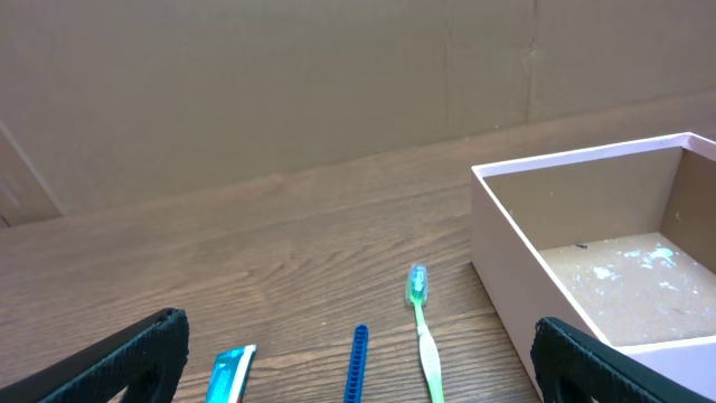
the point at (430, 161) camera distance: 22 inches
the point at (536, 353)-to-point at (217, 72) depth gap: 17 inches
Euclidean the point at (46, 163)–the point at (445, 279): 24 inches
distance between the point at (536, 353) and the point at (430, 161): 19 inches
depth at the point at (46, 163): 22 inches
